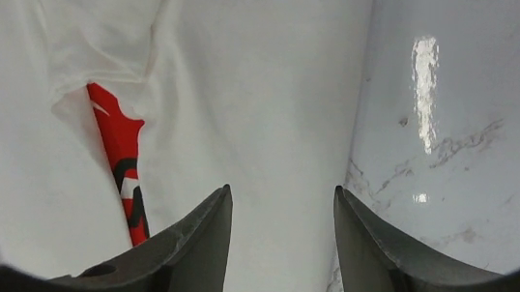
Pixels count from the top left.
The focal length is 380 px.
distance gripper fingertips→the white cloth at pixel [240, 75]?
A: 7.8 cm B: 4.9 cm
A

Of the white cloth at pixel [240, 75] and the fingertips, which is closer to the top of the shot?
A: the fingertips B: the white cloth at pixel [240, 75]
B

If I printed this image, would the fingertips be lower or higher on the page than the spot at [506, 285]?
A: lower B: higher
B

